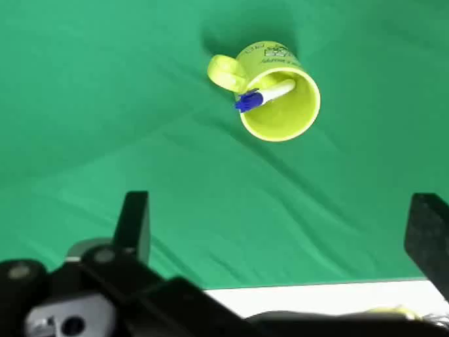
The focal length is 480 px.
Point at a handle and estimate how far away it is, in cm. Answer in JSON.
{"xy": [224, 71], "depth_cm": 51.7}
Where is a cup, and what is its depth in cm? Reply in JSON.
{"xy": [265, 64], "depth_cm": 51.2}
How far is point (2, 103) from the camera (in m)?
0.598
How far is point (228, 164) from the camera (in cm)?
66.3
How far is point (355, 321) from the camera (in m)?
0.096
